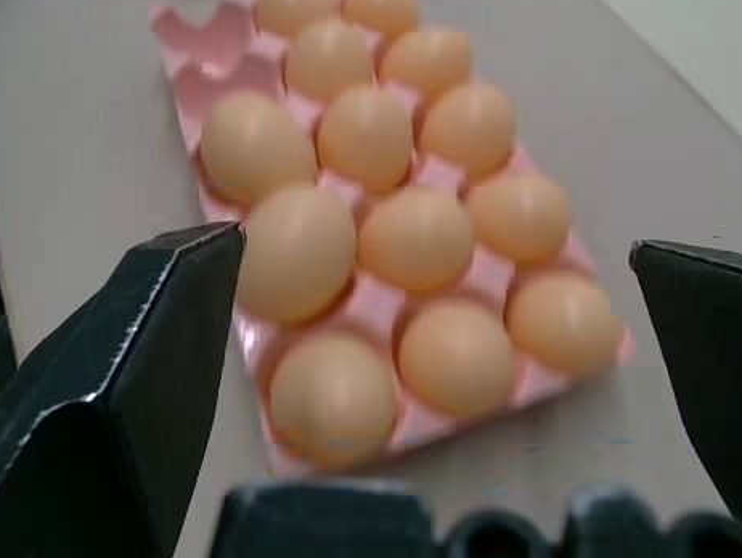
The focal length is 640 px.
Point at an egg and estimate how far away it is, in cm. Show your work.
Pixel: (299, 248)
Opposite edges: (288, 322), (308, 186)
Size in the image = √((308 - 288)² + (322 - 186)²) = 137 px
Physical size ≈ 4.6 cm
Depth = focal length · physical size / size in the image = 640 · 4.6 / 137 = 21.5 cm
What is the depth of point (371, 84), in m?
0.29
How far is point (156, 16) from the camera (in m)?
0.30
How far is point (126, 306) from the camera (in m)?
0.07
